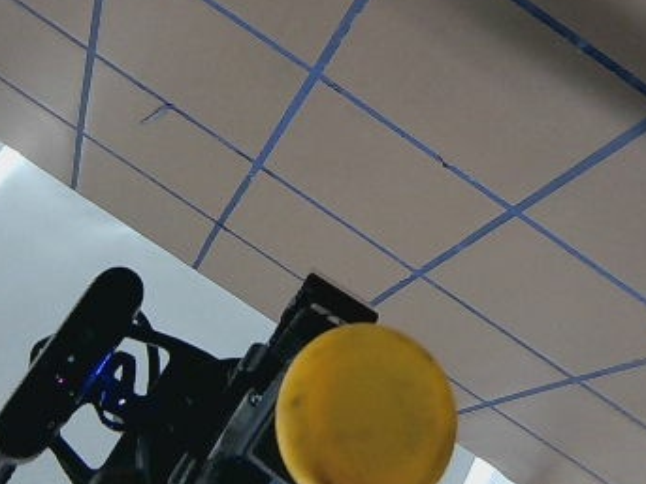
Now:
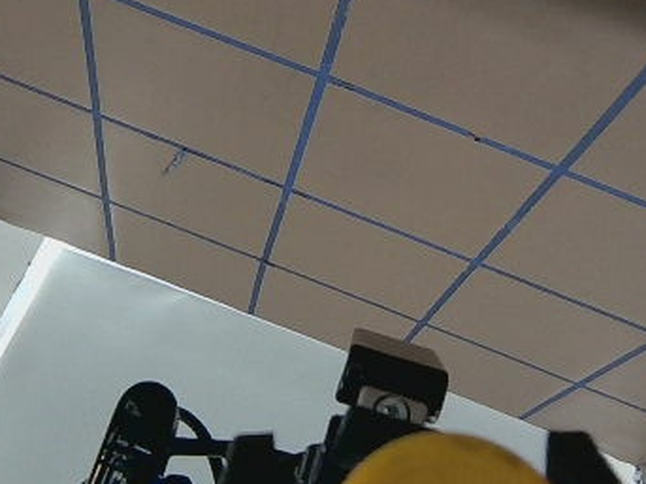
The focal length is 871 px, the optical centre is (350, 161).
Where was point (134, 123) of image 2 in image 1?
[125, 69]
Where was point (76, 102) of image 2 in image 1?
[74, 36]
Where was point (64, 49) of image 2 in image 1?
out of view
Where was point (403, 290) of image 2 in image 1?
[344, 282]
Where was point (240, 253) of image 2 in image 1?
[197, 211]
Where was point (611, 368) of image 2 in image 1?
[520, 396]
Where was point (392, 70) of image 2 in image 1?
[381, 84]
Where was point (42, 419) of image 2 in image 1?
out of view
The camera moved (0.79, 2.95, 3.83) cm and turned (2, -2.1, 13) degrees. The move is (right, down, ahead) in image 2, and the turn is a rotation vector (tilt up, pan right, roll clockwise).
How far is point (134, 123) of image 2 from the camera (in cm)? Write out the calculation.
Match in image 1: (125, 69)
Lens distortion: small
Corrected for the turn = (125, 69) rotated by (-2, 2.1, -13) degrees = (148, 149)
Shift in y = 149 - 123 = 26 px
Pixels from centre = 149 - 161 = -12 px
Depth = (focal length · move down - pixels from centre · move ahead) / shift = (871 · 2.95 - (-12) · 3.83) / 26 = (2569.45 - (-45.96)) / 26 = 2615.41 / 26 = 100.6 cm
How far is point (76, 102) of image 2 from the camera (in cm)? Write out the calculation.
Match in image 1: (74, 36)
Lens distortion: small
Corrected for the turn = (74, 36) rotated by (-2, 2.1, -13) degrees = (92, 129)
Shift in y = 129 - 102 = 27 px
Pixels from centre = 129 - 161 = -32 px
Depth = (focal length · move down - pixels from centre · move ahead) / shift = (871 · 2.95 - (-32) · 3.83) / 27 = (2569.45 - (-122.56)) / 27 = 2692.01 / 27 = 99.7 cm
